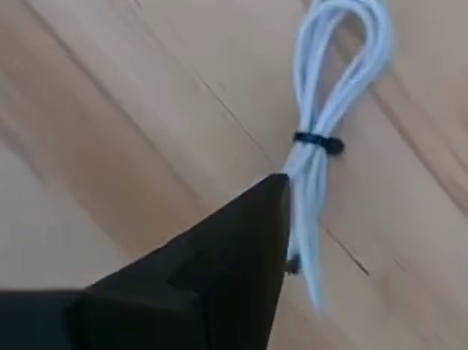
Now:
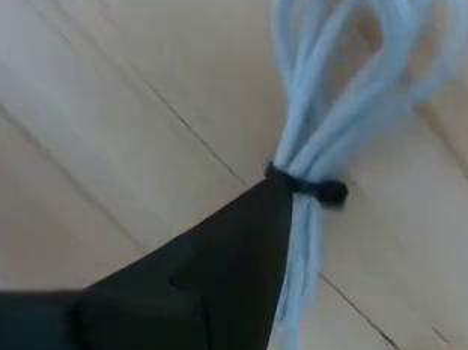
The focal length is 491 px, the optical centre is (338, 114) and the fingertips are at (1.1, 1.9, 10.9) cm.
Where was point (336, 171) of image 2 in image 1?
[332, 132]
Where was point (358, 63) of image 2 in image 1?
[339, 66]
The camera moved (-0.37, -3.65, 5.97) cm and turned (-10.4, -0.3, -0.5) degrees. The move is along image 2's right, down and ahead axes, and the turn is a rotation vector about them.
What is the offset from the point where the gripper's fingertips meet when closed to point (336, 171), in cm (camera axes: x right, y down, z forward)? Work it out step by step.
In image 1: (332, 132)
Lens distortion: small
Without the rotation = (332, 132) rotated by (10.4, 0.3, 0.5) degrees = (335, 42)
Disparity in y = 42 − 171 = -129 px
Pixels from centre = 42 − 114 = -72 px
Depth = (focal length × move down − pixels from centre × move ahead) ÷ disparity = (491 × (-3.65) − (-72) × 5.97) ÷ (-129) = (-1792.15 − (-429.84)) ÷ (-129) = -1362.31 ÷ (-129) = 10.6 cm
Right of the camera = (x − centre x) × depth ÷ focal length = (336 − 338) × 10.6 ÷ 491 = 0.0 cm
Down from the camera = (y − centre y) × depth ÷ focal length = (171 − 114) × 10.6 ÷ 491 = 1.2 cm
Offset = (right, down, depth) − fingertips = (0.0, 1.2, 10.6) − (1.1, 1.9, 10.9) = (-1.1, -0.7, -0.3) cm
Between the fingers? yes
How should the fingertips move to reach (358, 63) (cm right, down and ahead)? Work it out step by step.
In image 1: (339, 66)
Lens distortion: small
Without the rotation = (339, 66) rotated by (10.4, 0.3, 0.5) degrees = (342, -27)
Disparity in y = -27 − 63 = -90 px
Pixels from centre = -27 − 114 = -141 px
Depth = (focal length × move down − pixels from centre × move ahead) ÷ disparity = (491 × (-3.65) − (-141) × 5.97) ÷ (-90) = (-1792.15 − (-841.77)) ÷ (-90) = -950.38 ÷ (-90) = 10.6 cm
Right of the camera = (x − centre x) × depth ÷ focal length = (358 − 338) × 10.6 ÷ 491 = 0.4 cm
Down from the camera = (y − centre y) × depth ÷ focal length = (63 − 114) × 10.6 ÷ 491 = -1.1 cm
Offset = (right, down, depth) − fingertips = (0.4, -1.1, 10.6) − (1.1, 1.9, 10.9) = (-0.7, -3.0, -0.3) cm
Between the fingers? no
